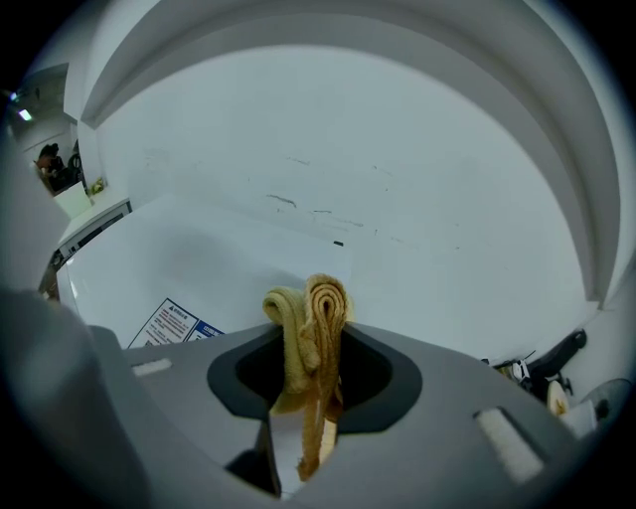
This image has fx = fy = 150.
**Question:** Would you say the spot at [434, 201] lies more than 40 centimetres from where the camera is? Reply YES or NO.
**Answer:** NO

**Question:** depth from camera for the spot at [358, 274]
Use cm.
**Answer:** roughly 42.1 centimetres

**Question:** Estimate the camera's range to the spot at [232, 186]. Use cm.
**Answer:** roughly 36.0 centimetres

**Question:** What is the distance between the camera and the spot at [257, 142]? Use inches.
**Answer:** roughly 11.2 inches

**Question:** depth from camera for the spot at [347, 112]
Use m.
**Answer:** roughly 0.220 metres

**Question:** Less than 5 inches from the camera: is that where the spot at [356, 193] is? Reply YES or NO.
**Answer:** NO

